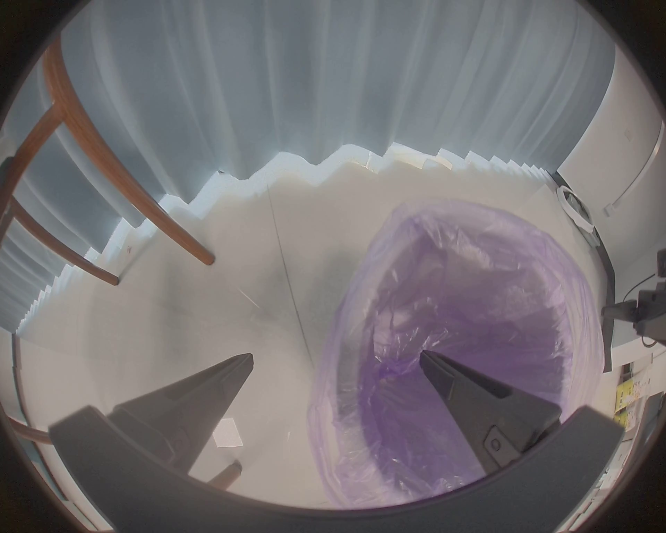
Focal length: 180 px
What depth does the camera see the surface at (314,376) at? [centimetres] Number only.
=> 28
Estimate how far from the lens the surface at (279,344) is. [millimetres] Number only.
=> 301
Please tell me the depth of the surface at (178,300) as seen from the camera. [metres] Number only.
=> 0.32
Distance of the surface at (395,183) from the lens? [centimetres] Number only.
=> 50
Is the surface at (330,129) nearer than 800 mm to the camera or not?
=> yes
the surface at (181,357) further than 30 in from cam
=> no
